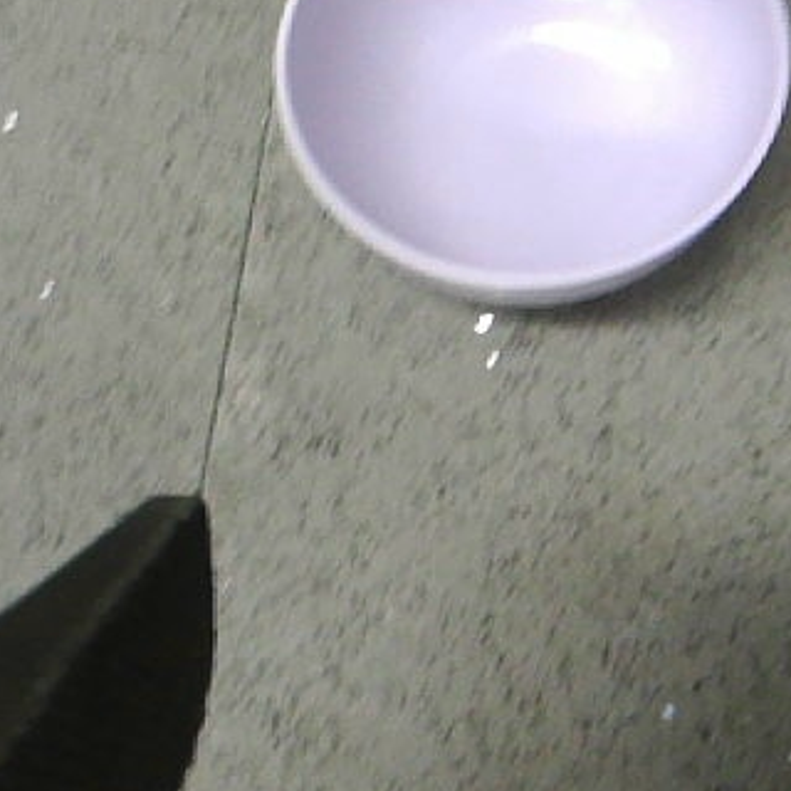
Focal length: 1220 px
how far from the bowl are the gripper tips right now
Give it in cm.
27.0 centimeters
